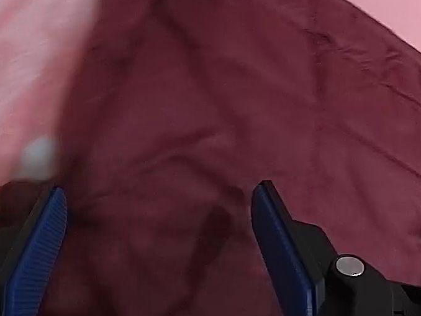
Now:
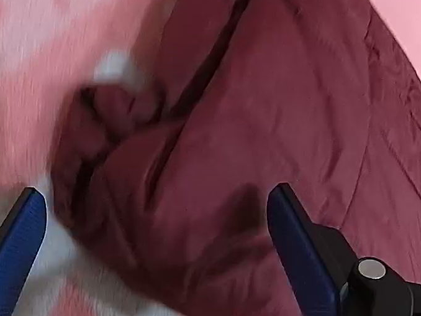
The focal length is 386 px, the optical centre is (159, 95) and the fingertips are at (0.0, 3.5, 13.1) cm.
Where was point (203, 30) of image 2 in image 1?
[87, 106]
